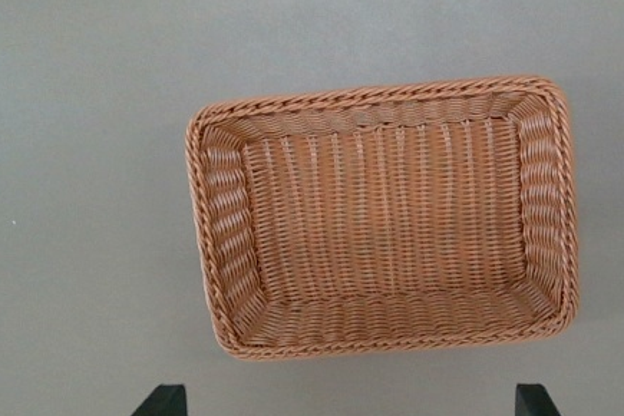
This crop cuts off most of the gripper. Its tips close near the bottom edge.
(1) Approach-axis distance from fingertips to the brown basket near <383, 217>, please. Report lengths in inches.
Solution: 15.5 inches
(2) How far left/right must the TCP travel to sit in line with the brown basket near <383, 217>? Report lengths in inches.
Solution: 0.2 inches to the right
